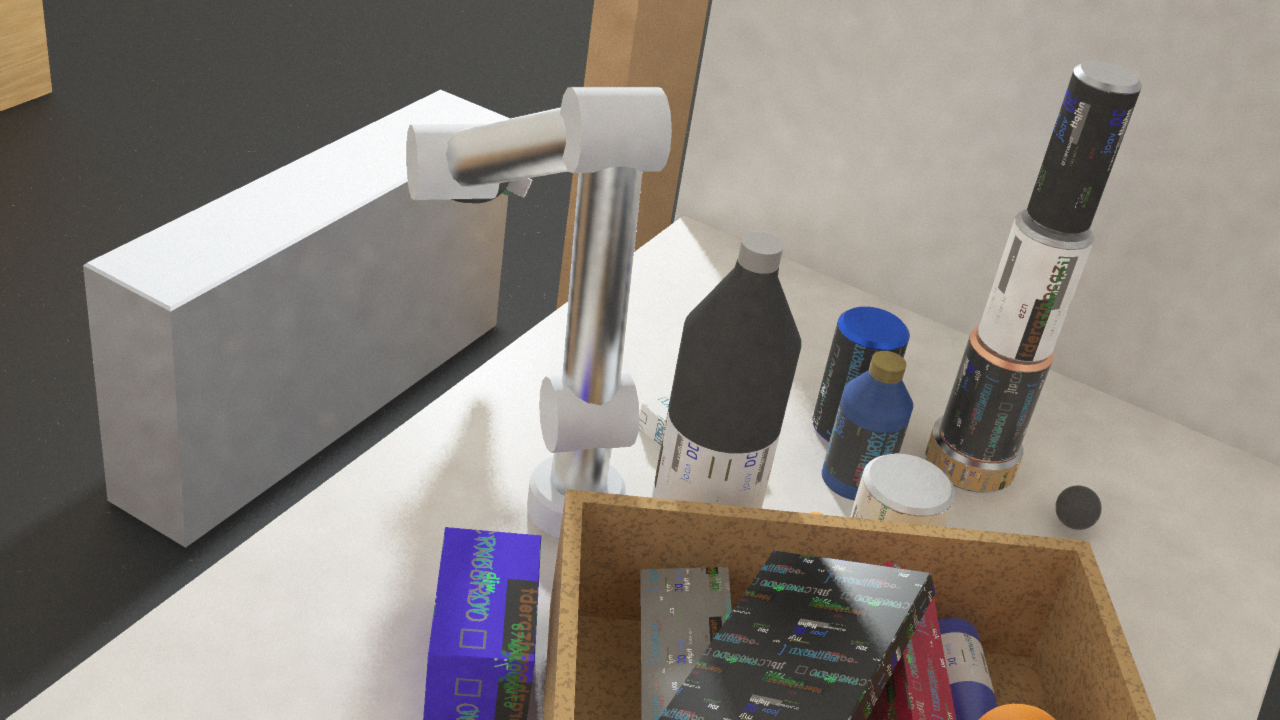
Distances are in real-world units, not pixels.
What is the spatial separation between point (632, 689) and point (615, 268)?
0.313m

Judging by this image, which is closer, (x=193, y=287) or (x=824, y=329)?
(x=824, y=329)

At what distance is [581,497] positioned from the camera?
105.5 centimetres

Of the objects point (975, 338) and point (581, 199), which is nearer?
point (581, 199)

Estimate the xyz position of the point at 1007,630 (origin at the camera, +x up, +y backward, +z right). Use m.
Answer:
(-0.213, -1.133, 0.290)

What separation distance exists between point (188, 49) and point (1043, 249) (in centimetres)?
275.1

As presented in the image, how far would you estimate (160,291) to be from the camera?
6.207 ft

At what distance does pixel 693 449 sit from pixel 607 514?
0.080 metres

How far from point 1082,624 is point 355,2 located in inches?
124.30

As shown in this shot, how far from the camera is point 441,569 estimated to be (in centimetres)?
103.6

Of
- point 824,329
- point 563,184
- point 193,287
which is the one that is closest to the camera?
point 824,329

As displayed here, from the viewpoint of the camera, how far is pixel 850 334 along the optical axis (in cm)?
128.2

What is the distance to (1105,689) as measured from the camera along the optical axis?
1008 mm

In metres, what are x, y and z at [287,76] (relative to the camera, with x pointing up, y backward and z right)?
(0.670, -3.396, -0.833)

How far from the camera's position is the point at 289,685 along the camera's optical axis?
40.54 inches

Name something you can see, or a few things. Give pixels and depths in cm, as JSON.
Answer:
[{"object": "box", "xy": [483, 626], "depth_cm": 99.7}, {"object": "can", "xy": [1032, 291], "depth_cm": 119.2}]

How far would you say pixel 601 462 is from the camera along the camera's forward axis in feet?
3.826

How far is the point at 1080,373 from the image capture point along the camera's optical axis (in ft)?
4.871
